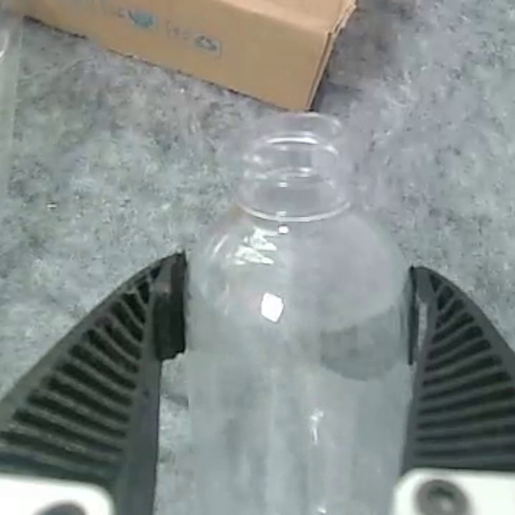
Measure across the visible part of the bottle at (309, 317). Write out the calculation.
True size ~ 4.5 cm
Edge pixels: (187, 317), (407, 317)
Size in the image = 407 - 187 = 220 px
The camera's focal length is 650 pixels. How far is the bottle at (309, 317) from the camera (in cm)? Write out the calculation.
Depth = focal length * true size / size in the image = 650 * 4.5 / 220 = 13.3 cm
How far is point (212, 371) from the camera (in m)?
0.136
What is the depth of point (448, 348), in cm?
10.8
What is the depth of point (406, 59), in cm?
25.7
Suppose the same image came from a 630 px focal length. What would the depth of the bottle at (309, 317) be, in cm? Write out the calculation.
Depth = focal length * true size / size in the image = 630 * 4.5 / 220 = 12.9 cm
